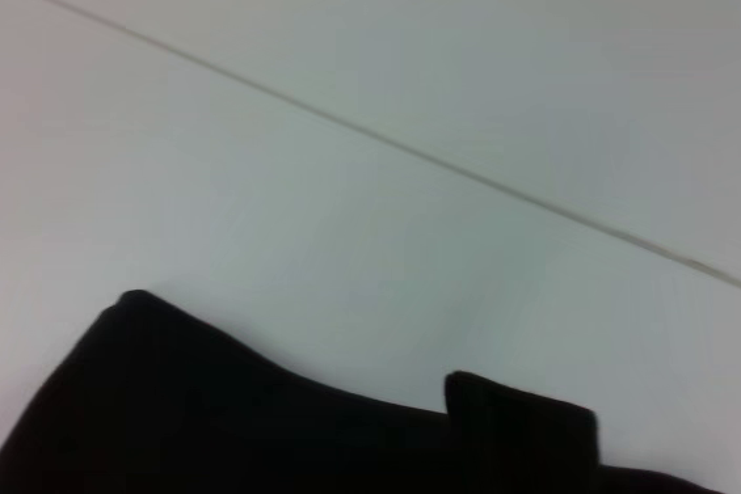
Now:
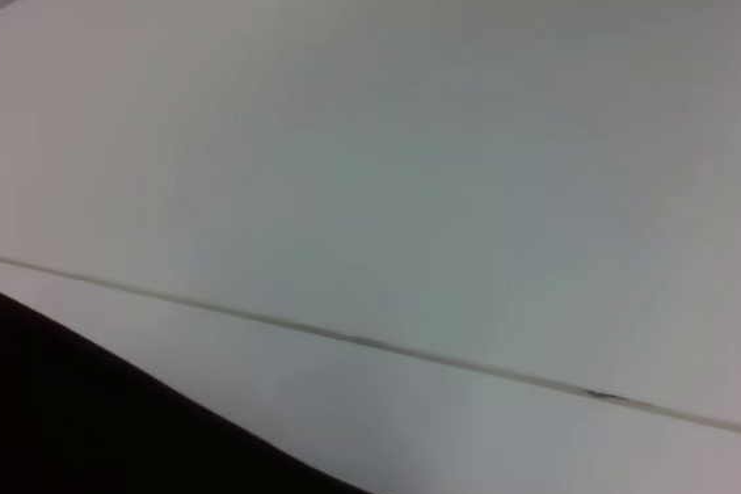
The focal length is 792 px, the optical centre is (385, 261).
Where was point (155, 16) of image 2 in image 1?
out of view
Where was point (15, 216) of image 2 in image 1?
[288, 48]
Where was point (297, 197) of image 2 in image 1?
[603, 73]
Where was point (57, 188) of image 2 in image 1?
[330, 21]
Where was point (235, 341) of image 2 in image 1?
[538, 236]
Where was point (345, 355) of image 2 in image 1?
[672, 279]
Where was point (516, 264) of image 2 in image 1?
out of view
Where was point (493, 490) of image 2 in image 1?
out of view
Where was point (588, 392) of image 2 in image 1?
out of view
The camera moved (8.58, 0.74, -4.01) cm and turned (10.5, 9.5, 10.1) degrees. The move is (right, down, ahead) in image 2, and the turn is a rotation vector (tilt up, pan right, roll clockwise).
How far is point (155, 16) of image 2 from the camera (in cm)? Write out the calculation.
Match in image 1: out of view, so can't triangulate
Estimated depth ≈ 76.5 cm
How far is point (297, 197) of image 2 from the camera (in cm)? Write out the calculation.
Match in image 1: (603, 73)
Lens distortion: small
Without the rotation = (603, 73) rotated by (-10.5, -9.5, -10.1) degrees = (441, 202)
Disparity in x = 441 - 297 = 144 px
Pixels from centre = 441 - 385 = 56 px
Depth = (focal length × move right - pixels from centre × move ahead) / disparity = (792 × 8.58 - 56 × (-4.01)) / 144 = (6795.36 - (-224.56)) / 144 = 7019.92 / 144 = 48.7 cm
